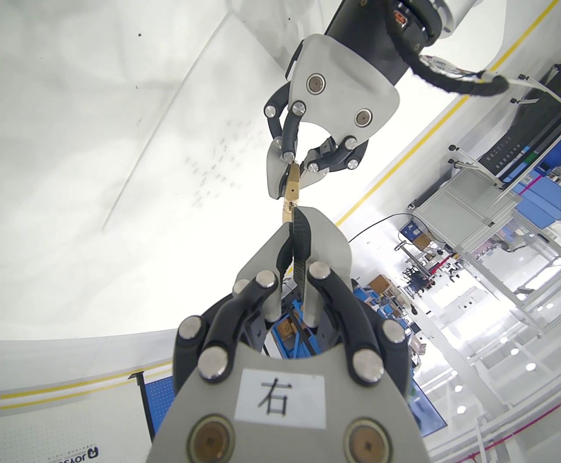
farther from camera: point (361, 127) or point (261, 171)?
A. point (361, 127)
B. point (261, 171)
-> B
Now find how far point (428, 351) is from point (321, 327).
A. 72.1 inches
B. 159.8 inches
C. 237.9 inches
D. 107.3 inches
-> C
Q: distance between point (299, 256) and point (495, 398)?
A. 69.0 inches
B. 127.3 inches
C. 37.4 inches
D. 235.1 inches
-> D
